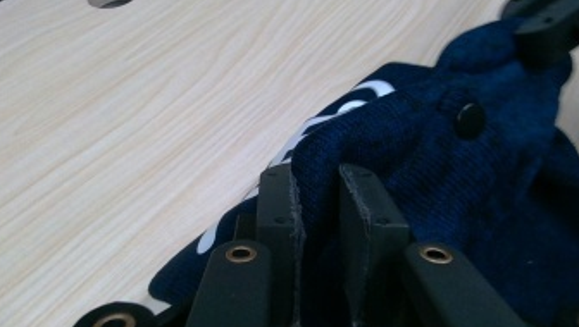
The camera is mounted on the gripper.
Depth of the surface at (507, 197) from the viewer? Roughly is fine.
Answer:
Around 12 centimetres
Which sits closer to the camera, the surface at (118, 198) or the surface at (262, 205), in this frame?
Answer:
The surface at (262, 205)
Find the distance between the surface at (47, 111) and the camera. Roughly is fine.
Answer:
Around 27 centimetres
